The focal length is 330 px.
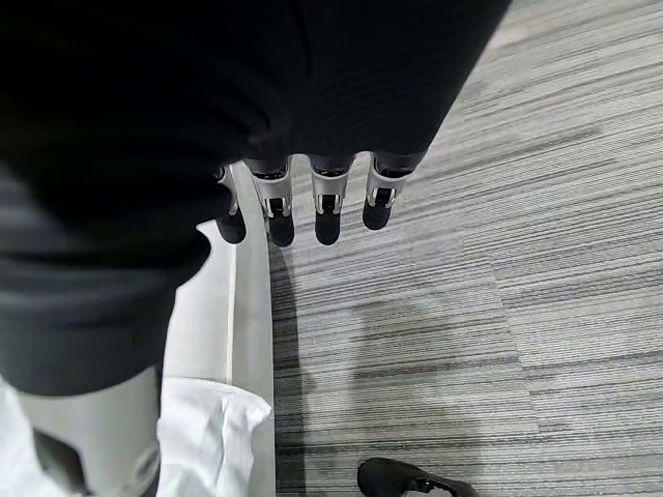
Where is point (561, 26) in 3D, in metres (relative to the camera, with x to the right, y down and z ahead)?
(0.528, -0.511, 0.693)

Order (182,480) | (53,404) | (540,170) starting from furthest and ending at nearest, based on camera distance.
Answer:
(540,170)
(182,480)
(53,404)

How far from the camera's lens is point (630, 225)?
54.4 cm

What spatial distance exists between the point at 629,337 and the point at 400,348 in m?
0.345

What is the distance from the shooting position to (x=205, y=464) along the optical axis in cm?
24.8

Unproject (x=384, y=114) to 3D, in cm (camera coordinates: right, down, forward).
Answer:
(1.4, -3.1, 6.8)

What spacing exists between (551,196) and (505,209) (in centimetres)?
8.0

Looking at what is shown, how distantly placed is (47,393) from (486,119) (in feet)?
2.671

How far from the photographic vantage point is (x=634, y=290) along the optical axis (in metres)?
0.514

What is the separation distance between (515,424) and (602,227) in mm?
362

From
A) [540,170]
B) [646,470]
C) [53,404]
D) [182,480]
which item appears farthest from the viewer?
[540,170]

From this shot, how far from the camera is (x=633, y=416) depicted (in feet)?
1.544

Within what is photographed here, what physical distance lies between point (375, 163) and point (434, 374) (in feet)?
1.774

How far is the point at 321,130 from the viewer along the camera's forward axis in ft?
0.232

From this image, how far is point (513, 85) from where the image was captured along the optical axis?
0.689m

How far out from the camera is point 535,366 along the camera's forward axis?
0.531 m

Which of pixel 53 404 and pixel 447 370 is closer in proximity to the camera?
pixel 53 404

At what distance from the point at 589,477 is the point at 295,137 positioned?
2.162ft

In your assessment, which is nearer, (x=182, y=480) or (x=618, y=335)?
(x=182, y=480)

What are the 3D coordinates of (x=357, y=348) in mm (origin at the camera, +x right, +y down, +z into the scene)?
(82, 163, 634)

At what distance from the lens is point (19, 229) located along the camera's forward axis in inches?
1.70

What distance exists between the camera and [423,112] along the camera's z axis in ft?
0.226
